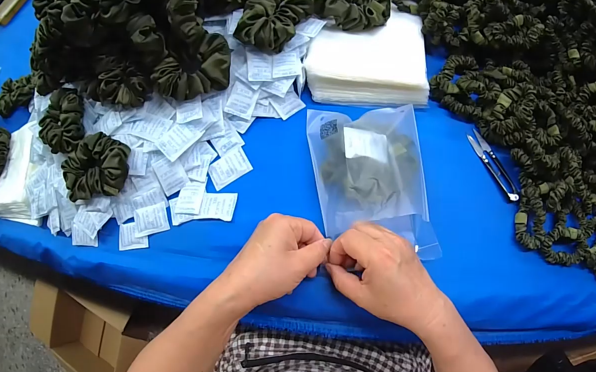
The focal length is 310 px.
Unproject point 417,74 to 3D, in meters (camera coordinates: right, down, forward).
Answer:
(0.139, -0.138, 0.334)

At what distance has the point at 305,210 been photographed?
12.54 inches

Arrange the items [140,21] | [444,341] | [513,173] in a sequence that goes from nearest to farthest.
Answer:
[444,341], [140,21], [513,173]

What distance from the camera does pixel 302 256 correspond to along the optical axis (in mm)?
260

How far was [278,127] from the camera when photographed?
1.184 feet

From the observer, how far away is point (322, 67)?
1.129 feet

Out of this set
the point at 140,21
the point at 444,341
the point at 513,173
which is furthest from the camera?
the point at 513,173

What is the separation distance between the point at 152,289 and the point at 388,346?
0.386 meters

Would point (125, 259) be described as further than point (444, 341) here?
Yes

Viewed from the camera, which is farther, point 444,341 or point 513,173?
point 513,173

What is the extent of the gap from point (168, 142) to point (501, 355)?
81.0cm

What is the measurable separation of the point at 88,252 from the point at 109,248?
44 mm

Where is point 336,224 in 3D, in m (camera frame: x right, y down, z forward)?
(0.037, 0.038, 0.297)

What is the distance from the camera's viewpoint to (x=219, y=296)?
0.783ft

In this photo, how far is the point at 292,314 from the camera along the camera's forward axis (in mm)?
314

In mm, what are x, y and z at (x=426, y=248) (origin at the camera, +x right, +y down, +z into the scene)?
(130, 62, 289)

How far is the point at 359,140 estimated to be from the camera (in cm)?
30.2

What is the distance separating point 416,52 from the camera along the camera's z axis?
1.143 ft

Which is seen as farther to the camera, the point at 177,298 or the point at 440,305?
the point at 177,298

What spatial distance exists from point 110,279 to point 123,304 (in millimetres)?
703

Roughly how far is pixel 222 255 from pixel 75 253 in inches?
9.28

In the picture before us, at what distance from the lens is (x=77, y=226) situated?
342mm

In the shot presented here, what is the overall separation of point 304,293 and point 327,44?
295mm
